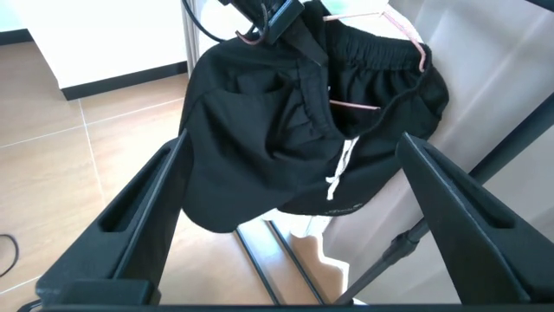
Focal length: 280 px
Operator: How far is the point at [538, 162] from me, looking through this camera in feet? Digits only.
Robot: 1.6
Operator: How far is the point at [61, 129] from me, looking through this camera in feet? Digits only.
Robot: 5.3
Operator: How far is the point at [59, 198] from me, looking through this camera in feet? Digits only.
Robot: 4.4
Operator: How far is the point at [19, 68] from me, looking through this camera in feet? Digits only.
Robot: 6.4
